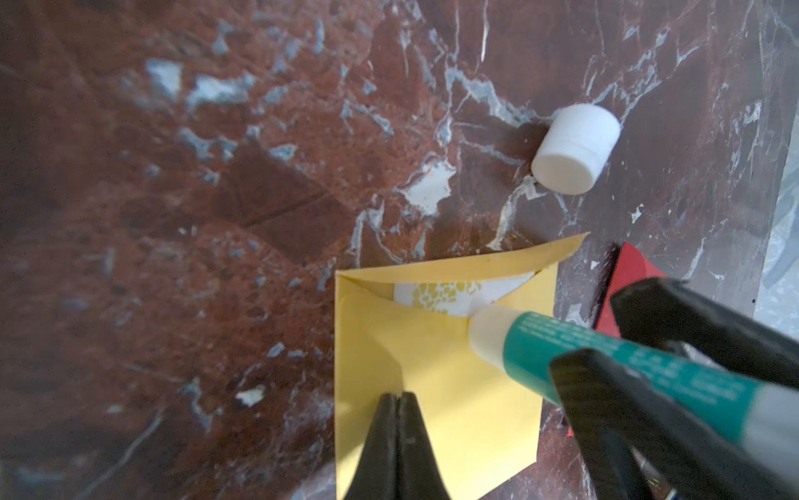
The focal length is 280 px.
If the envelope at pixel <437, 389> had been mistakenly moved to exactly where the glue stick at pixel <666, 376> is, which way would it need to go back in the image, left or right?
Left
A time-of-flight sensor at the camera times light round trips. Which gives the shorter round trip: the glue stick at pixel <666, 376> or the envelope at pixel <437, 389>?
The glue stick
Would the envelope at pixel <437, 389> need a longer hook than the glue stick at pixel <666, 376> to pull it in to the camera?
Yes
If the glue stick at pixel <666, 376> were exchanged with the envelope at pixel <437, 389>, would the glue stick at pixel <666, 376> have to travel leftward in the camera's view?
Yes
